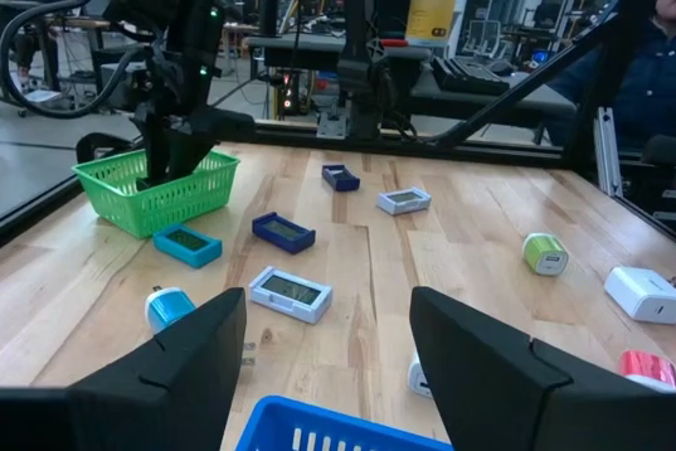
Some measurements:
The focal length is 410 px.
<question>How far are the tips of the gripper jaws from the white charger near [650, 300]?</question>
<answer>36.3 cm</answer>
